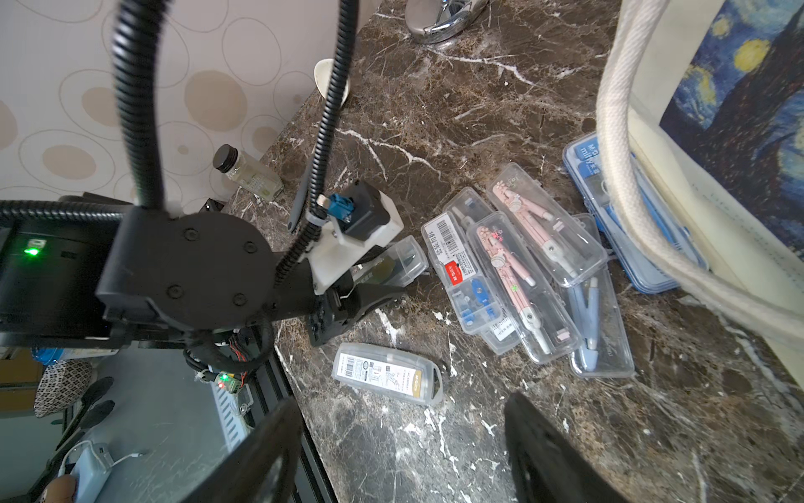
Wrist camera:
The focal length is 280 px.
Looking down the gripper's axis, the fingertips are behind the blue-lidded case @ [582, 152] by 24.1 centimetres.
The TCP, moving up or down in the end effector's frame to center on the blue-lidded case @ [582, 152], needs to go 4.2 centimetres up.
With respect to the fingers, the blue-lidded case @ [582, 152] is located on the right.
